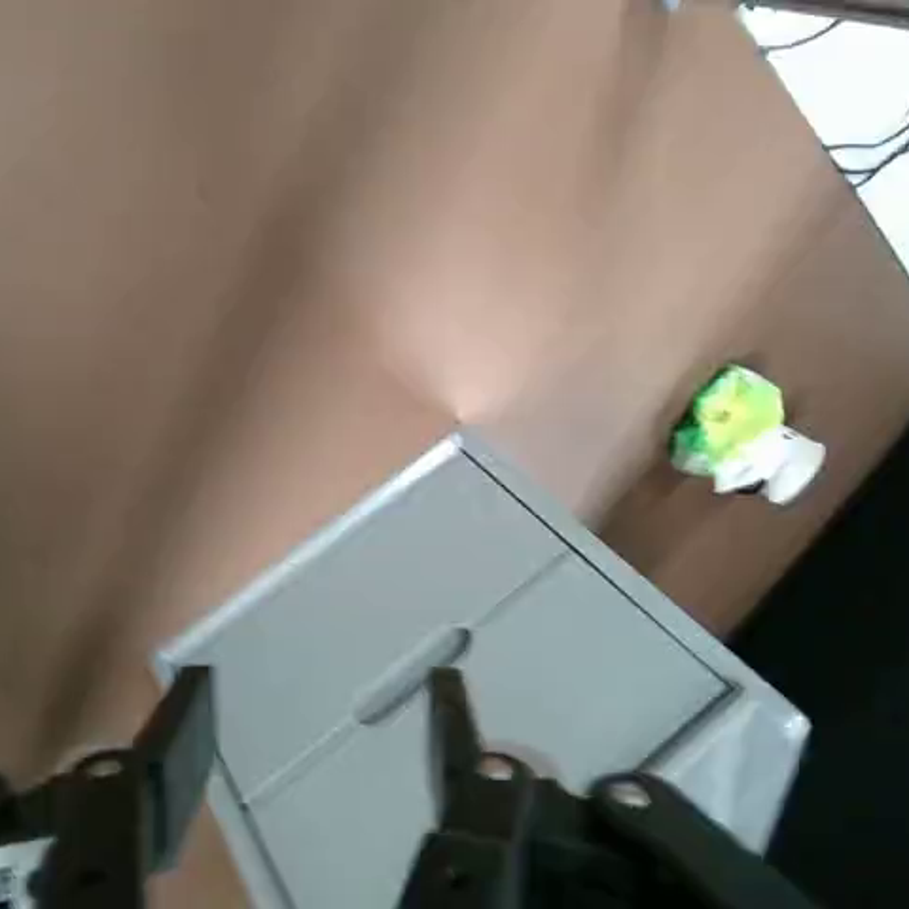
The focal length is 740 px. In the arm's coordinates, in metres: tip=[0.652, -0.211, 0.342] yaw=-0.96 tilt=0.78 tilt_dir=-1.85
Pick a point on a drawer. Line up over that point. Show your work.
Drawer: at (343, 644)
Going straight down, the gripper lands at: (9, 204)
Error right in the image ≈ 0.122 m
Error up in the image ≈ -0.331 m
Image right, in the arm's axes = (cos(yaw), sin(yaw)) = (cos(-0.96), sin(-0.96)) = (0.574, -0.819)
Image up, in the arm's axes = (-sin(yaw), cos(yaw)) = (0.819, 0.574)
Move = error right * image right + error up * image up = 0.122 * (0.574, -0.819) + (-0.331) * (0.819, 0.574) = (-0.201, -0.290) m
New position = tip + move = (0.652, -0.211) + (-0.201, -0.290) = (0.451, -0.501) m
Distance to move = sqrt((-0.201)^2 + (-0.290)^2) = 0.353 m
Lined up before the move (within 0.02 m)? 0.353 >= 0.02, so no
